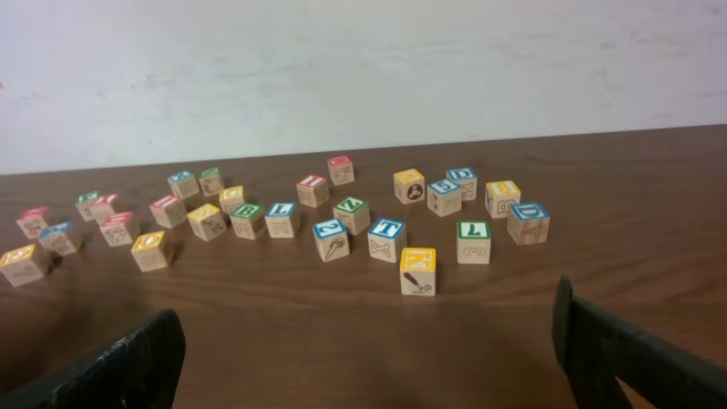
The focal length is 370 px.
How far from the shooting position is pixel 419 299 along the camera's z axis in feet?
1.06

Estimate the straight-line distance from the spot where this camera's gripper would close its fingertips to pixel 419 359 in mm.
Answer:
200

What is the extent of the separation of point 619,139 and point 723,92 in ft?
0.49

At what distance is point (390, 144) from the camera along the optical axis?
0.62 meters

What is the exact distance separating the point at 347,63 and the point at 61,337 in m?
0.47

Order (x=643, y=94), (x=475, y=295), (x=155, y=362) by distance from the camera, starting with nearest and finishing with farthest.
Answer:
(x=155, y=362) < (x=475, y=295) < (x=643, y=94)

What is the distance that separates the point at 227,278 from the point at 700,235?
462 millimetres

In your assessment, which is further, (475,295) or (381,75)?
(381,75)

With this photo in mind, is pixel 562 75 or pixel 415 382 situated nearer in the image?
pixel 415 382

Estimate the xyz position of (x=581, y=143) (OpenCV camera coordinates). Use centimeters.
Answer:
(32.9, -8.8, 54.4)

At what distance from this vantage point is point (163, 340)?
0.280ft

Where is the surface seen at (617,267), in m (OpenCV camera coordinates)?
(0.230, 0.058, 0.325)

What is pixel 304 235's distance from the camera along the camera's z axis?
0.43 metres

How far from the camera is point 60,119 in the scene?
653 mm

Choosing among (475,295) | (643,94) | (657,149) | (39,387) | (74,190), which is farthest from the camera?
(74,190)

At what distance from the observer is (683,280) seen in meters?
0.30

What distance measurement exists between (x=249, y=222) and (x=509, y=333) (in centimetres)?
28.7

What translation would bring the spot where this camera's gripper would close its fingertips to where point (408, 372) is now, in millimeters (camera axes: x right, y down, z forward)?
(35, 87, 171)

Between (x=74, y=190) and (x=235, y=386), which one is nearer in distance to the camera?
(x=235, y=386)

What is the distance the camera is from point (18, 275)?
40.2 centimetres

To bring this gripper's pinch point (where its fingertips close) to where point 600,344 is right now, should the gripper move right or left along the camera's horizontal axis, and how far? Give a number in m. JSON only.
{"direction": "right", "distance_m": 0.051}

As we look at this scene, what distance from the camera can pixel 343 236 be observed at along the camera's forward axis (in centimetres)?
37.4

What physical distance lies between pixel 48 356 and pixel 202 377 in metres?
0.15

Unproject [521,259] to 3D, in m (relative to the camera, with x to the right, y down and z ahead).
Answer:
(0.154, 0.054, 0.349)

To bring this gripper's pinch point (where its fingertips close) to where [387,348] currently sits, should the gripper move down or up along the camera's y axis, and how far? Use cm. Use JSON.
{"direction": "down", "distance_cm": 7.8}

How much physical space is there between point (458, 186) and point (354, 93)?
0.25 metres

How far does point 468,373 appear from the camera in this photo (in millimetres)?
259
